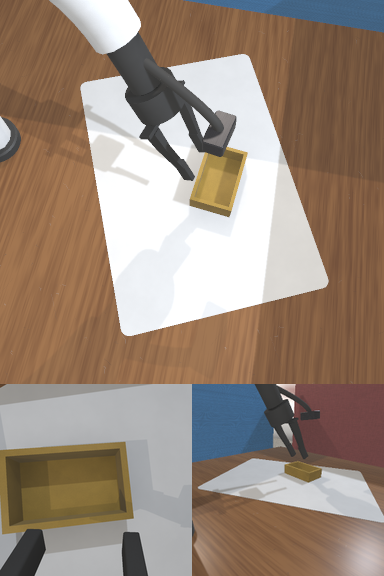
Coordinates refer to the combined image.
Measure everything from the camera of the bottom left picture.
Prompt: If you measured from the camera, would the point at [140, 475] or the point at [118, 443] be closer? Reply in plain English.
Response: Measured from the camera, the closer of the point at [140, 475] and the point at [118, 443] is the point at [118, 443].

Prompt: Looking at this photo, what's the depth of the point at [19, 481] (centimetres)? Round it. Reply in plain English.
Response: From the lens, the point at [19, 481] is about 19 centimeters away.

Prompt: Give me the direct distance from the point at [161, 568] to the point at [17, 472]. (in centimetres) Round it. Reply in plain English.
Response: The point at [161, 568] and the point at [17, 472] sit about 19 centimeters from each other.

Prompt: what is distance of the point at [1, 543] to the camera
(in centimetres) Round it. Reply in plain English.
Response: In this image, the depth of the point at [1, 543] is roughly 19 centimeters.

Prompt: depth of the tray at [63, 486]
(in centimetres) Round it. Reply in plain English.
Response: The depth of the tray at [63, 486] is 19 centimeters.

